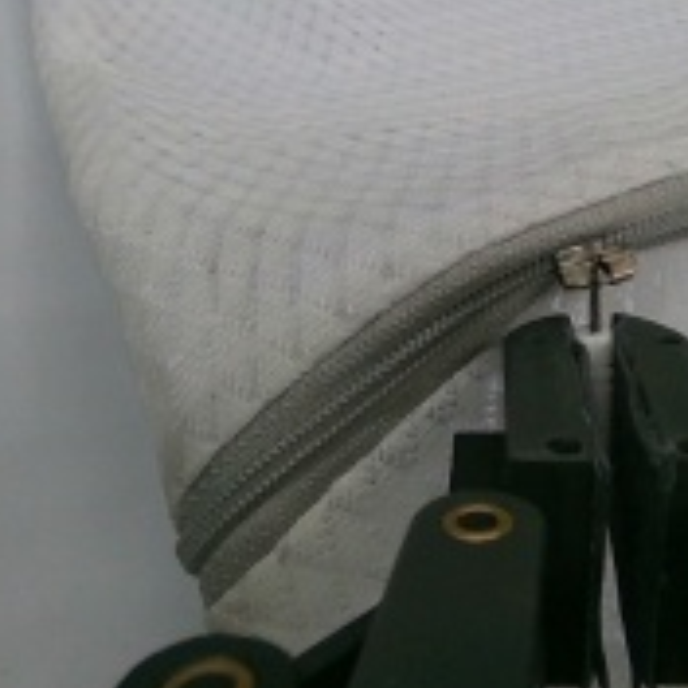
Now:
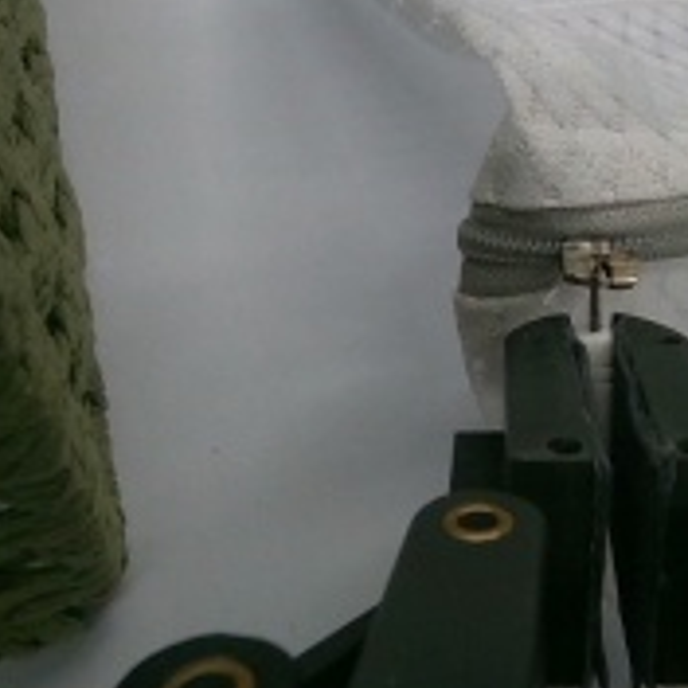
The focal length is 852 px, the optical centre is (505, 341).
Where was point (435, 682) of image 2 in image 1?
on the gripper
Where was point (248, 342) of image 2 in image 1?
[45, 532]
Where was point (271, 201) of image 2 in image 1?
[77, 358]
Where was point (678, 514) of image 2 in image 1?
on the gripper
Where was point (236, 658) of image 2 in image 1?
on the gripper
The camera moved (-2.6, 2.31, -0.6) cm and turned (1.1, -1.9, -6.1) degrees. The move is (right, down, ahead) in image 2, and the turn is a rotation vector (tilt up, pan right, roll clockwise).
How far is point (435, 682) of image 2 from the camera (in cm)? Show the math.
Same point in image 1: it moves with the camera, so can't triangulate
Depth ≈ 5.5 cm
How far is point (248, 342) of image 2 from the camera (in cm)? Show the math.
Same point in image 1: (45, 532)
Lens distortion: small
Without the rotation = (45, 532) rotated by (-1.1, 1.9, 6.1) degrees = (61, 498)
Shift in x = 61 − 248 = -187 px
Pixels from centre = 61 − 505 = -444 px
Depth = (focal length × move right − pixels from centre × move ahead) ÷ shift = (852 × (-2.6) − (-444) × (-0.6)) ÷ (-187) = (-2215.2 − 266.4) ÷ (-187) = -2481.6 ÷ (-187) = 13.3 cm
